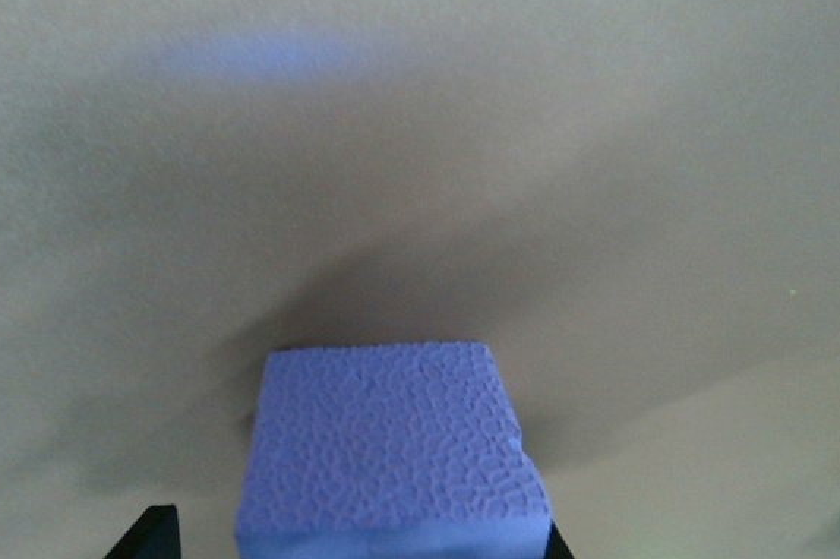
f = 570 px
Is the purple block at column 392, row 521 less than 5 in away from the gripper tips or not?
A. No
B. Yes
B. Yes
